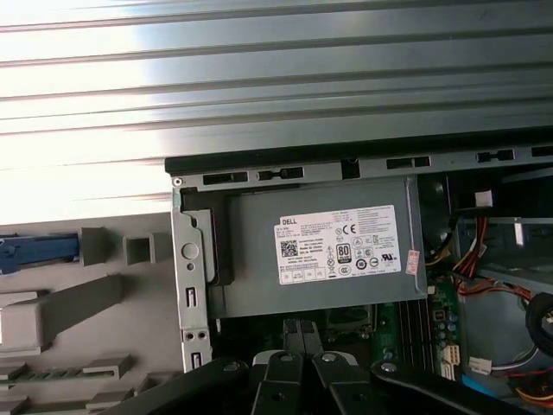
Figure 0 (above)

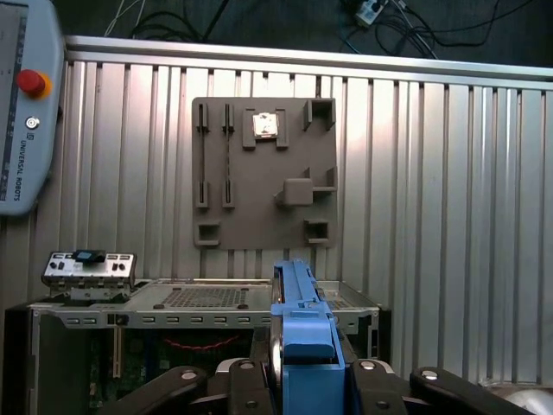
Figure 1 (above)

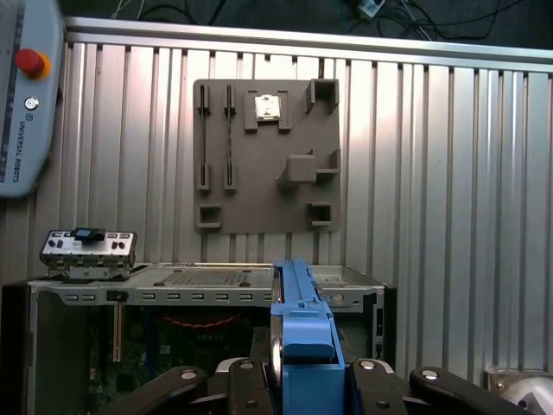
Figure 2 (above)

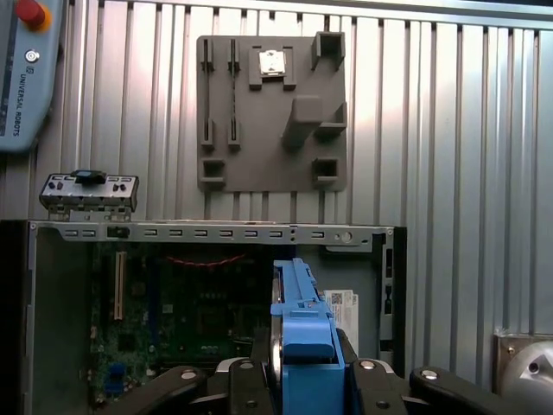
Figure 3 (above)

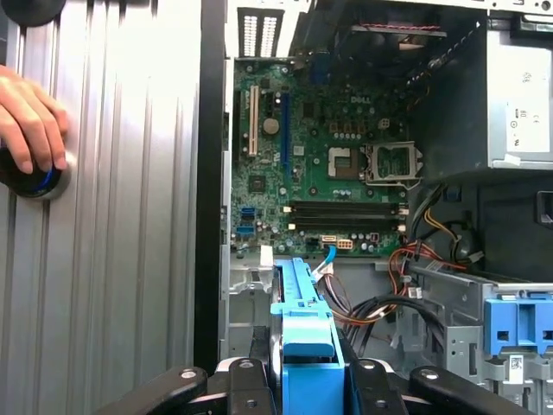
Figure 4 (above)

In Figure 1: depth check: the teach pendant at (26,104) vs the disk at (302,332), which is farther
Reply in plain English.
Between the teach pendant at (26,104) and the disk at (302,332), the greater distance from the camera belongs to the teach pendant.
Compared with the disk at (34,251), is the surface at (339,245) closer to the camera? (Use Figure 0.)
Yes.
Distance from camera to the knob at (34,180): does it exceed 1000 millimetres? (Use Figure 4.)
No.
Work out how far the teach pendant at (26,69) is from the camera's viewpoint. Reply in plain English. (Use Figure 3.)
Measured from the camera, the teach pendant at (26,69) is 430 millimetres away.
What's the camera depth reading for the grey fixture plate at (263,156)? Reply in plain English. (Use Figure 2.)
Seen from the camera, the grey fixture plate at (263,156) lies at a depth of 482 millimetres.
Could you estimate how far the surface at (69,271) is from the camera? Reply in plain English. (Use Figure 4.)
The surface at (69,271) has a depth from the camera of 421 millimetres.
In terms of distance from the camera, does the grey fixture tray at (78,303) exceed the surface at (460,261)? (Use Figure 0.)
No.
